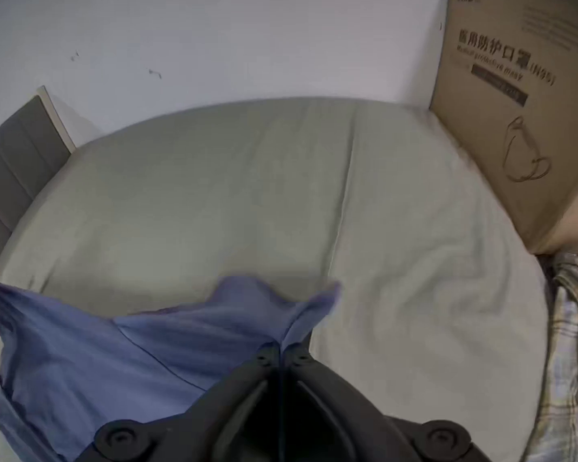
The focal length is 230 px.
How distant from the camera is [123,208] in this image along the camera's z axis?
1.214 ft

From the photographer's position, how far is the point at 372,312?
23.2cm

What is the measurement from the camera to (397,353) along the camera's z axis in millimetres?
200

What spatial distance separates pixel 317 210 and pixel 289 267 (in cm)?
10.1

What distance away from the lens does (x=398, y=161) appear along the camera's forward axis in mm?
407

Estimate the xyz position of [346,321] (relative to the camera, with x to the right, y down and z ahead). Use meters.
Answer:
(0.062, 0.095, 0.227)

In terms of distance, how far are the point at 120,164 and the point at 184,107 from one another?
1.096 feet

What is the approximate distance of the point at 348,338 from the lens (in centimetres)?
21.5

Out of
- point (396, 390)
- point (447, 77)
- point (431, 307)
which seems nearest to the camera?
point (396, 390)

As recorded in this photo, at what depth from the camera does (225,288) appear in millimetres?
252

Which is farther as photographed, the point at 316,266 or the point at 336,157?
the point at 336,157

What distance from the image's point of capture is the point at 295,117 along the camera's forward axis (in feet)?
1.781

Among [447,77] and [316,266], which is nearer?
[316,266]

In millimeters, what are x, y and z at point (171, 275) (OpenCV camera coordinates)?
(-155, 57, 273)

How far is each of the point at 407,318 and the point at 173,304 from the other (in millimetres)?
275

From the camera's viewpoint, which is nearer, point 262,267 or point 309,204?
point 262,267

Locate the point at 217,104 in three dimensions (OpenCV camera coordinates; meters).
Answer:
(-0.232, -0.425, 0.674)

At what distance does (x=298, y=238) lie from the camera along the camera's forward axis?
299mm

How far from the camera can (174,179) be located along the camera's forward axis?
0.407 m

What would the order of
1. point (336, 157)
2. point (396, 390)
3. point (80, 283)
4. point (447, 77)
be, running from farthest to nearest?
1. point (447, 77)
2. point (336, 157)
3. point (80, 283)
4. point (396, 390)

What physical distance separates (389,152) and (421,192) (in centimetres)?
12.6

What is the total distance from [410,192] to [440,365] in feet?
0.879

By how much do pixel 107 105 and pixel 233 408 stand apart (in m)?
1.058
